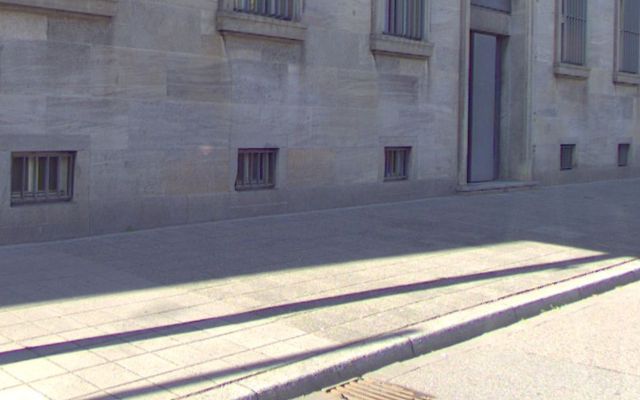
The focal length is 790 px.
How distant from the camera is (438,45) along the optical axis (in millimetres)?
13813

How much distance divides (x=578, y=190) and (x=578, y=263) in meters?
7.85

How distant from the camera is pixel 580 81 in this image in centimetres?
1859

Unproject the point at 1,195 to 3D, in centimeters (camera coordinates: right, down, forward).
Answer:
(-311, -1, 736)

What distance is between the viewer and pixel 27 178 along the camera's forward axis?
7803 millimetres

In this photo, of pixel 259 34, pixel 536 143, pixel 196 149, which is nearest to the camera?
pixel 196 149

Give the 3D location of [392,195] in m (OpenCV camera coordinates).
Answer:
(1.06, -0.09, 12.93)

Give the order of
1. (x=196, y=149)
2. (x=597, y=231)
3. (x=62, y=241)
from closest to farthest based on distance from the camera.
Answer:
(x=62, y=241) < (x=196, y=149) < (x=597, y=231)

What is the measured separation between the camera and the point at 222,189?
9886 mm

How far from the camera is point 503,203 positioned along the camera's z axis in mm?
13374

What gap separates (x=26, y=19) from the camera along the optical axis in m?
7.40

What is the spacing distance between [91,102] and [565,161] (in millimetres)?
12611

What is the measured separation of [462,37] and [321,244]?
711cm

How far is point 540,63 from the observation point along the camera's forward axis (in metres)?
16.9

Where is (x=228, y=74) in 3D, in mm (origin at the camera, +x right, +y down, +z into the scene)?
(-1148, -1503, 9818)

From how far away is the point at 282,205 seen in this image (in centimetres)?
1084

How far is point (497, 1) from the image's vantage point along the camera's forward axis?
15.9 m

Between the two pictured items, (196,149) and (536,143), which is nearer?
(196,149)

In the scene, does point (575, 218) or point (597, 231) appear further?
point (575, 218)

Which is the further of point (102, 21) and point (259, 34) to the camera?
point (259, 34)

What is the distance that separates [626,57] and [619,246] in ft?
38.1

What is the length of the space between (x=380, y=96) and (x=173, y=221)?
4.56 meters

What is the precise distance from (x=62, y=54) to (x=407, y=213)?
18.2 feet
